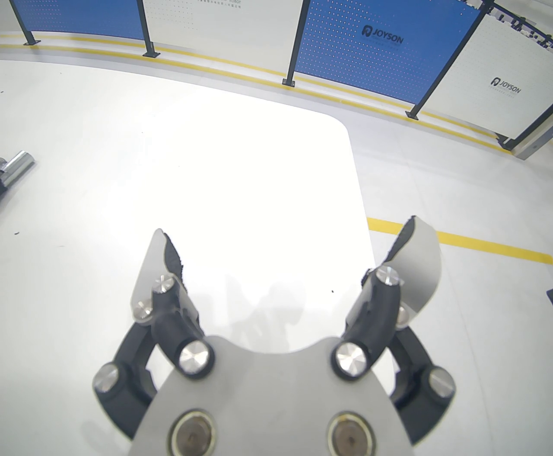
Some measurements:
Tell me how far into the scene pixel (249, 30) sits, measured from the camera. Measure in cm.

190.4

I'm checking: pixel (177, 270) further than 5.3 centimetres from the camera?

yes

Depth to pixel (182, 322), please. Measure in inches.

2.7

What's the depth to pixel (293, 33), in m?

1.877

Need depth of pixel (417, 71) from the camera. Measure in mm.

1930

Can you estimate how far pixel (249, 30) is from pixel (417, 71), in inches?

66.7

